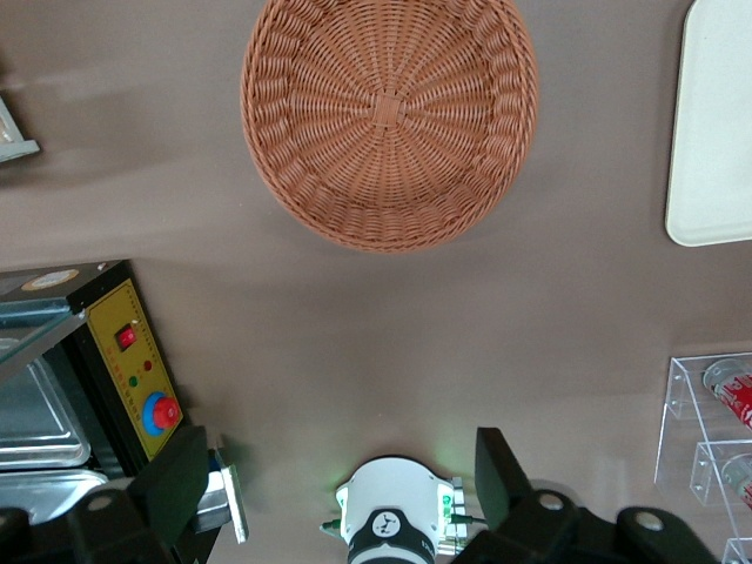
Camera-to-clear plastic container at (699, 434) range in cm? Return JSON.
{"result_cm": 64.6}

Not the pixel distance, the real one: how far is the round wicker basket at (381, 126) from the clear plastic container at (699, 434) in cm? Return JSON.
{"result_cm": 61.5}

